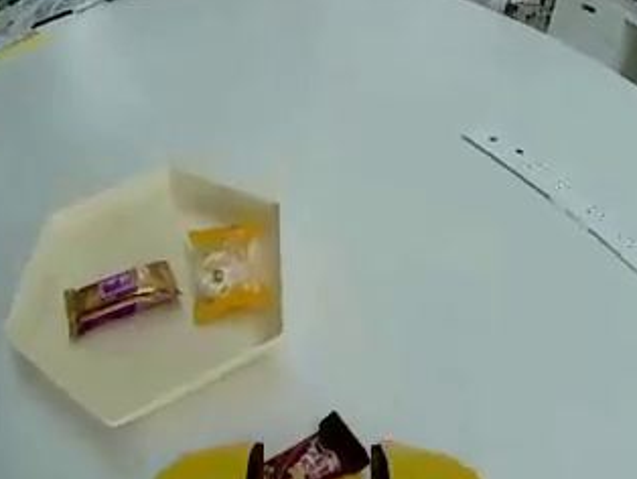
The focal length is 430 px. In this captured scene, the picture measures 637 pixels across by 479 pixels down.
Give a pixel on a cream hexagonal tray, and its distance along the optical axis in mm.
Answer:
(45,337), 257 mm

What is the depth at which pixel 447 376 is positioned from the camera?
0.26m

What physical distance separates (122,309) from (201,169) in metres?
0.18

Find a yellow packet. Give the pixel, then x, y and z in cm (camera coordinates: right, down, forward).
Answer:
[230,270], at (-6.0, 2.1, 28.6)

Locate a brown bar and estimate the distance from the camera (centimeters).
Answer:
(124,299), 26.9 centimeters

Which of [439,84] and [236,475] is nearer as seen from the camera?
[236,475]

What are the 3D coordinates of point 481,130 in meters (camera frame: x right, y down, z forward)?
(0.194, -0.131, 0.475)

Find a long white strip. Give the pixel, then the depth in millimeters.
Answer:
(573, 203), 391 millimeters

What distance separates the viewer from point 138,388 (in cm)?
24.4

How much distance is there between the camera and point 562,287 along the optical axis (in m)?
0.32

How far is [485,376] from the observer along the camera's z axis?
0.26 metres

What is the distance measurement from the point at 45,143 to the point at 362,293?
16.65 inches

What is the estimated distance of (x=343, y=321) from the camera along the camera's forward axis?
290mm

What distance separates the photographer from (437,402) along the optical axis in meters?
0.25

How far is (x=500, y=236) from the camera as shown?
0.35 m

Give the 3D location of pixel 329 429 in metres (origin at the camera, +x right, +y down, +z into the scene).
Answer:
(0.006, 0.107, 0.226)

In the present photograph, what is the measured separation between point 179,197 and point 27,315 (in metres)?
0.16

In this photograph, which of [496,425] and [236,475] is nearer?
[236,475]

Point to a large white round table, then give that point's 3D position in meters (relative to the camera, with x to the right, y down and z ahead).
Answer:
(532, 333), at (0.159, 0.069, 0.285)

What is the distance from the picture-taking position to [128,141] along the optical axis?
43.9 cm

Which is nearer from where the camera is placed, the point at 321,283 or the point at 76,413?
the point at 76,413

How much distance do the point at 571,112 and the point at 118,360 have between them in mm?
649
